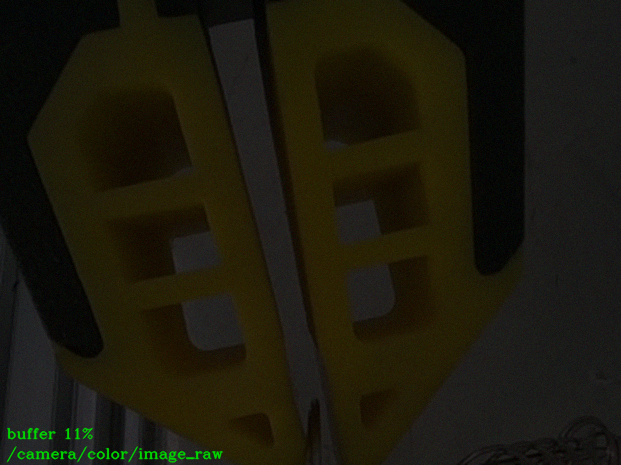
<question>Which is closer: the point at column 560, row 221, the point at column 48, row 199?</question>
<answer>the point at column 48, row 199</answer>
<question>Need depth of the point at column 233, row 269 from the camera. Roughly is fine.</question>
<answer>8 centimetres</answer>
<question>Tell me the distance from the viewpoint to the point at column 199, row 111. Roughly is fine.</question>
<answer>7 centimetres</answer>
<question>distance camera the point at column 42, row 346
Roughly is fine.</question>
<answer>27 centimetres</answer>
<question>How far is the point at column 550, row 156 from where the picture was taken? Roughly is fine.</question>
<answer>28 centimetres</answer>
